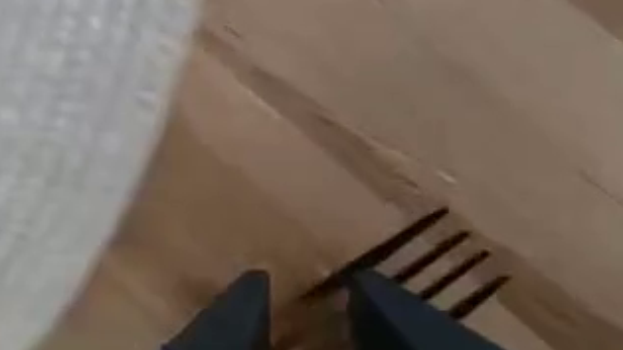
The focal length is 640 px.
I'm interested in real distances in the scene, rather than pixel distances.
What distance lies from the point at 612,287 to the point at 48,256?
0.338ft

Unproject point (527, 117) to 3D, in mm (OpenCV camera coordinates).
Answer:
(34, -9, 106)

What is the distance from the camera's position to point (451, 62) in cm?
10.7

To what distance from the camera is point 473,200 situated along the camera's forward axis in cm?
10.9

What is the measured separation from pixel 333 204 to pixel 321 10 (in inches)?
1.31

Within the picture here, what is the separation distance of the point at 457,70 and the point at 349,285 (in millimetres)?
41

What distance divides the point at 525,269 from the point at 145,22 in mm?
79

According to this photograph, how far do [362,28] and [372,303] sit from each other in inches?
1.81

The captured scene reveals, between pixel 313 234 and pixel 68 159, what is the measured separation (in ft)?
0.164

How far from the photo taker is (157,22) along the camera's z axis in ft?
0.376

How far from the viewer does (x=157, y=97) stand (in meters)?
0.117

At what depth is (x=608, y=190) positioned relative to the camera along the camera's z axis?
0.105m

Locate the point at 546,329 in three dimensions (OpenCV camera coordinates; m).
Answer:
(0.039, 0.026, 0.110)

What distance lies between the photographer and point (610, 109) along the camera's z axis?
4.08 inches

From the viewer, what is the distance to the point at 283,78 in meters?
0.112

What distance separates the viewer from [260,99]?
11.4 cm

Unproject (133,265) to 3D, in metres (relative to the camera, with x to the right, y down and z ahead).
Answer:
(-0.035, 0.018, 0.123)

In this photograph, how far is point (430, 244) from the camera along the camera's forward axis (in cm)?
11.1
